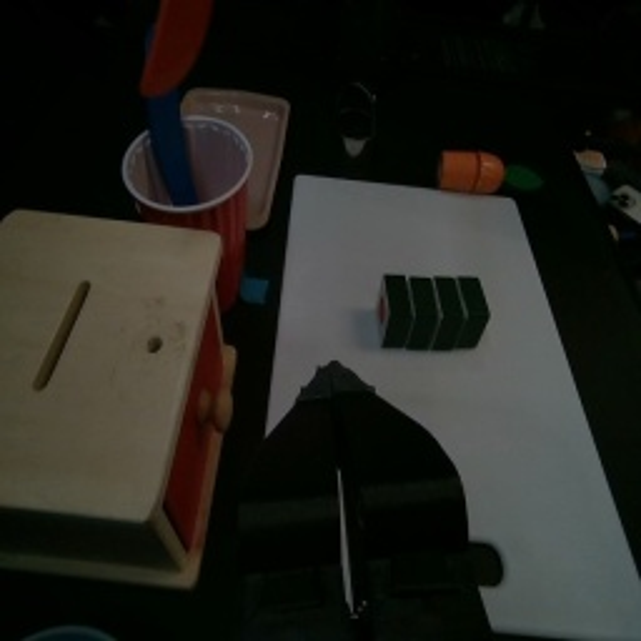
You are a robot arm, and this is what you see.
The depth of the spot at pixel (76, 502) is 6.9 inches.
In this image, the depth of the spot at pixel (46, 509) is roughly 6.8 inches.
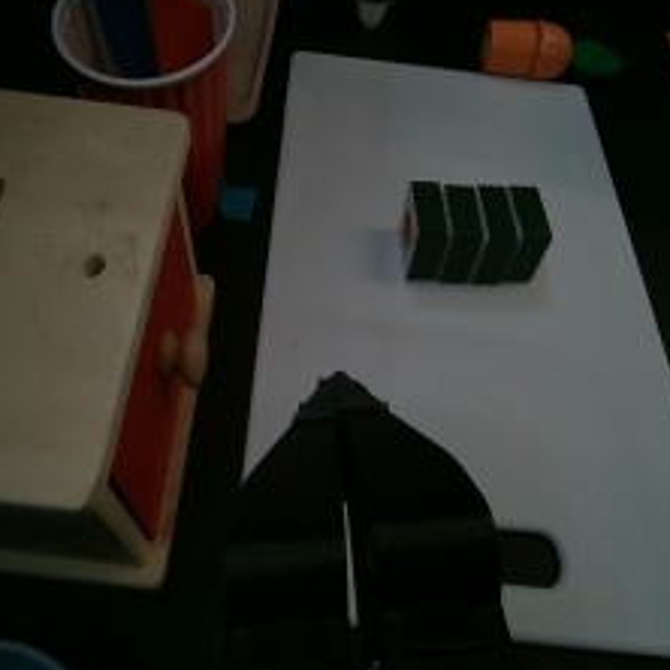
The depth of the spot at pixel (149, 107) is 10.0 inches.
In this image, the depth of the spot at pixel (372, 116) is roughly 15.8 inches.
